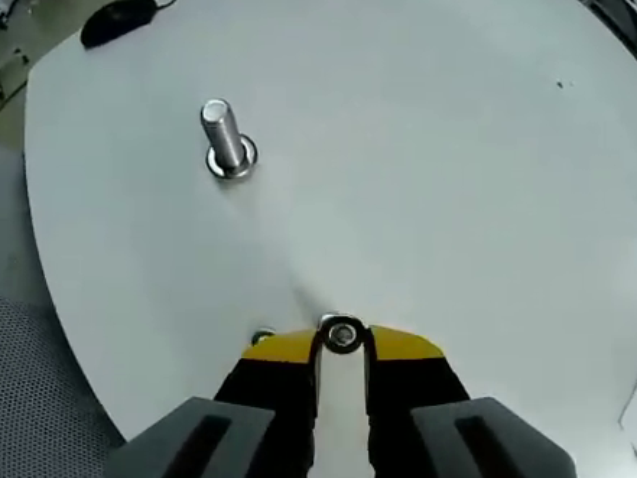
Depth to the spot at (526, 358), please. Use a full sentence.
Relative to the camera, the spot at (526, 358) sits at a depth of 18.6 cm.
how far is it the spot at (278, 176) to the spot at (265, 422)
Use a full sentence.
Going straight from the spot at (278, 176) to the spot at (265, 422) covers 17.5 cm.
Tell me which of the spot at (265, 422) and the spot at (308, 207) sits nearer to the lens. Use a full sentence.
Of the spot at (265, 422) and the spot at (308, 207), nearest the camera position is the spot at (265, 422).
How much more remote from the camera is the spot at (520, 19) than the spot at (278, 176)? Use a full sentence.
The distance from the camera to the spot at (520, 19) exceeds that to the spot at (278, 176) by 9.7 cm.
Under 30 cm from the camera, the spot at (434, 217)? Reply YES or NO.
YES
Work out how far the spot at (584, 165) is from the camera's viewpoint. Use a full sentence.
From where the picture was taken, the spot at (584, 165) is about 23.8 cm away.
